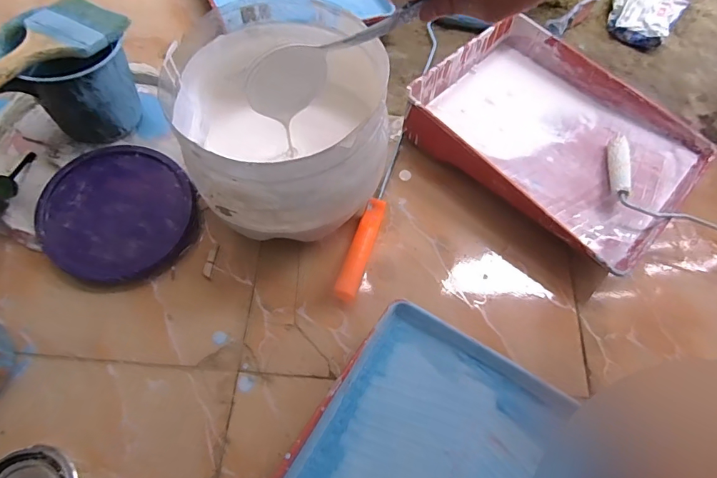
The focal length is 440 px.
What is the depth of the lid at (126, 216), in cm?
56.3
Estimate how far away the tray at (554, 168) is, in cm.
62.3
